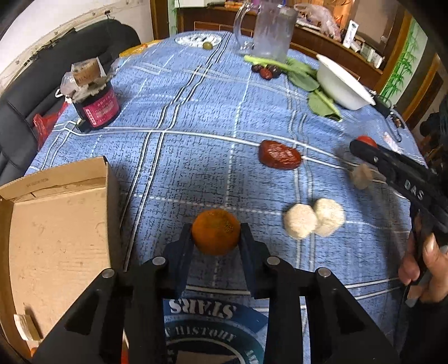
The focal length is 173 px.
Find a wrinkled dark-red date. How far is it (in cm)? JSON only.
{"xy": [280, 154], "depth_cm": 15.1}
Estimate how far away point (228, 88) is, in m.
0.23
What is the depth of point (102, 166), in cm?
11.9
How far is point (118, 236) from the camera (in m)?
0.12
